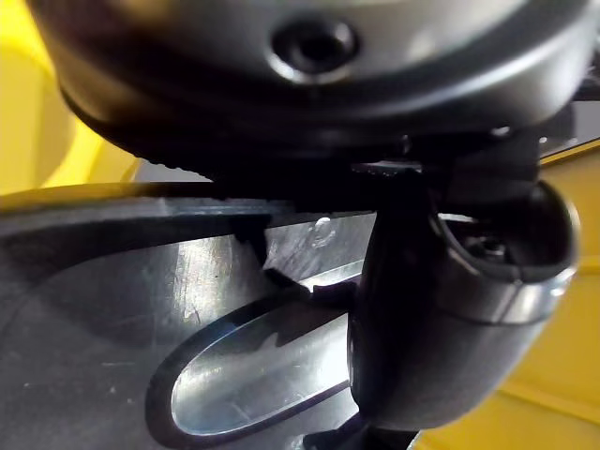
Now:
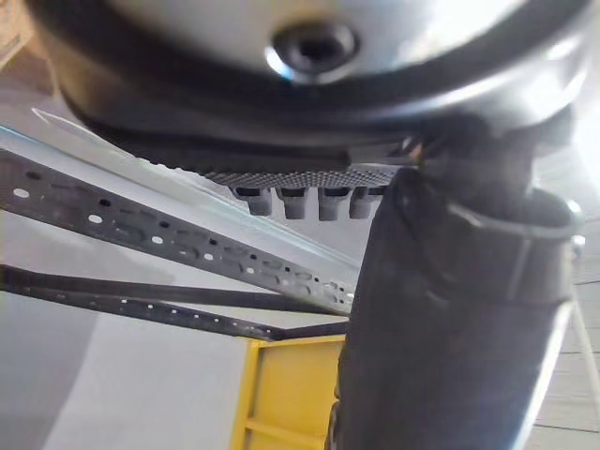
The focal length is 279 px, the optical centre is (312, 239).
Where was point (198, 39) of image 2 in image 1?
moved
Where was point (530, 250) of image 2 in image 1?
moved
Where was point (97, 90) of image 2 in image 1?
on the gripper
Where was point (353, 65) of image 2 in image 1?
moved
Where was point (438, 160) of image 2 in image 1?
moved
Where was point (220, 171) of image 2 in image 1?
on the gripper
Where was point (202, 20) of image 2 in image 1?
moved
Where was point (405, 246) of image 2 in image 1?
moved
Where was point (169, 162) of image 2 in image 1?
on the gripper
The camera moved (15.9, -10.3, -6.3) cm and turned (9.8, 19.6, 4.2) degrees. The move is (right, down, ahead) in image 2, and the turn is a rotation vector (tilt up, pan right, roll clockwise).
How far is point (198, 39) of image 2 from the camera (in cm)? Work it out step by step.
Same point in image 1: it moved, so can't triangulate
Depth by eye ~ 4.4 cm
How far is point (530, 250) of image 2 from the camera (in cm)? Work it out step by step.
Same point in image 1: it moved, so can't triangulate
Depth by eye ~ 4.5 cm
